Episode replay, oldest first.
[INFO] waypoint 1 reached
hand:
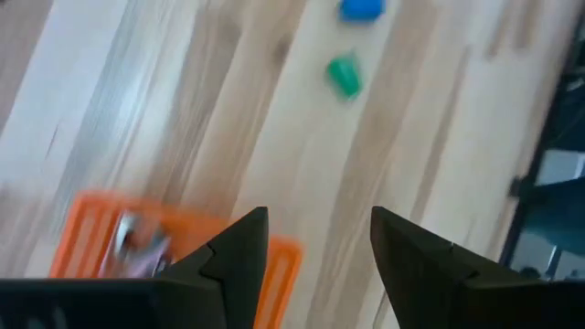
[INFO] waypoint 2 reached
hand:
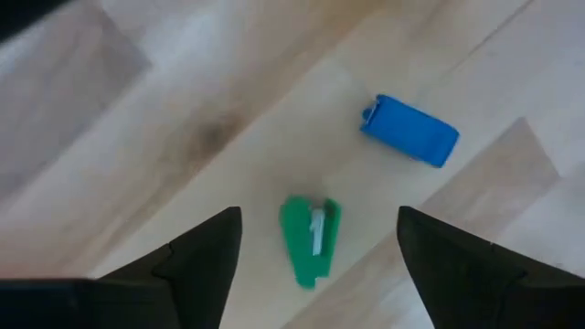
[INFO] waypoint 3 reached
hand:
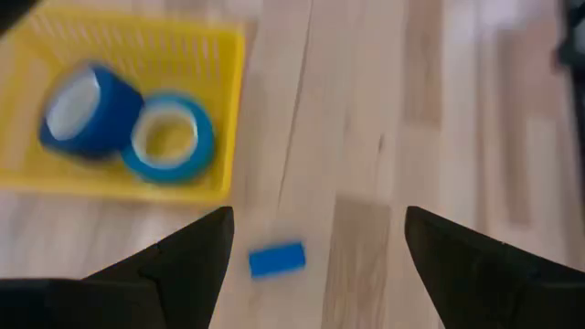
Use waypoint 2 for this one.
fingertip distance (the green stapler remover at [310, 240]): 2 cm
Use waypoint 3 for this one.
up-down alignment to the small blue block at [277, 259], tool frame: 7 cm down
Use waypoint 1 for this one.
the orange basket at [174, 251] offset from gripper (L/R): 11 cm left
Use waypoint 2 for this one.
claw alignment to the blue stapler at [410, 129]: 4 cm right and 3 cm up
